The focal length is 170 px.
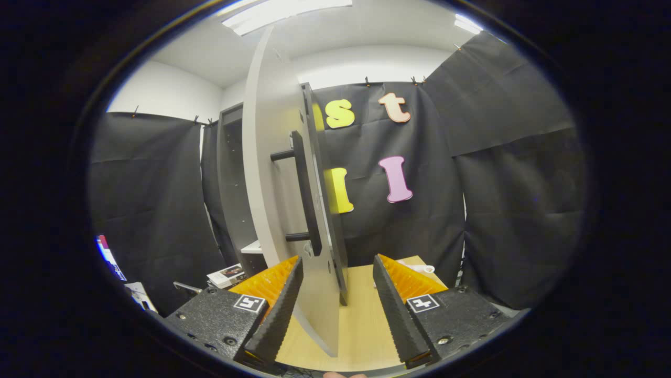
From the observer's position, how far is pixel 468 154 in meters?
0.76

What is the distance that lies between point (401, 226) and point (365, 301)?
59.3 centimetres

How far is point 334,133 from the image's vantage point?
1.07 meters

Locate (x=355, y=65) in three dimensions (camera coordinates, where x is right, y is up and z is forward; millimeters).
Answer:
(154, 1274, 1070)

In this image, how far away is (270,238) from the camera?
0.14 m

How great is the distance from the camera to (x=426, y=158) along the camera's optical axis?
955 mm

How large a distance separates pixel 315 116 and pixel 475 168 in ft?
3.03

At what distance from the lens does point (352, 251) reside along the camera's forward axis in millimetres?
1056

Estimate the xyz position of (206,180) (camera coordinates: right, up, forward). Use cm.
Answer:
(-107.4, 11.6, 106.5)

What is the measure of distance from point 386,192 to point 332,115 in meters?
0.71

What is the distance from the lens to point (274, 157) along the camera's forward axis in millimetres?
172

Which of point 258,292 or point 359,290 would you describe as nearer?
point 258,292

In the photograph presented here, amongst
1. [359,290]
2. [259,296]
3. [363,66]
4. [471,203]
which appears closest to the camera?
[259,296]

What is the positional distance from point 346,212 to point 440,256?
0.80 m

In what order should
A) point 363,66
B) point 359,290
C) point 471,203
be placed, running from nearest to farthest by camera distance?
point 359,290 < point 471,203 < point 363,66

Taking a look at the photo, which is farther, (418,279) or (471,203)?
(471,203)

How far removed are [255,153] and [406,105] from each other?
1.19 meters

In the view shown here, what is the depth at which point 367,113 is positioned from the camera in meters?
1.03

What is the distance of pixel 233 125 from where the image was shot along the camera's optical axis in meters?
0.54

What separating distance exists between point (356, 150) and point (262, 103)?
3.073 feet

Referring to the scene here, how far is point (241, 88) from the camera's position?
129.2 cm

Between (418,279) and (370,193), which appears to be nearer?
(418,279)

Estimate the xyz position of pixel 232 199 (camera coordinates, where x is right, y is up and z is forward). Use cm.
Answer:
(-39.5, -2.7, 54.3)
